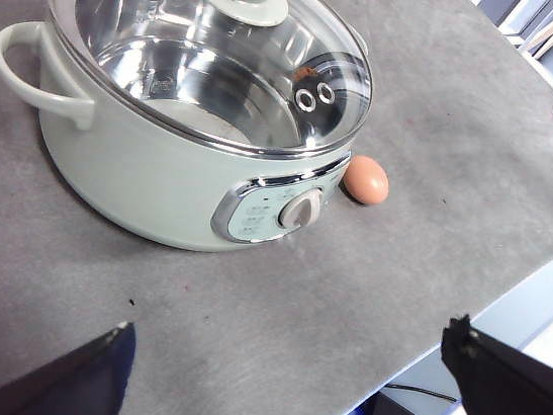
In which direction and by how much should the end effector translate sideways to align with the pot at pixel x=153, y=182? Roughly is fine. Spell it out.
Ninety millimetres left

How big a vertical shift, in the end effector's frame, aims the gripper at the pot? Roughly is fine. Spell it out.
Four millimetres up

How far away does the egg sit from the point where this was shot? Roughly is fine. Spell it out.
Four hundred eighty-three millimetres

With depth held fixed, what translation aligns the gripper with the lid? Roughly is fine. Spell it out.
Sixty-nine millimetres left; seventy-two millimetres up

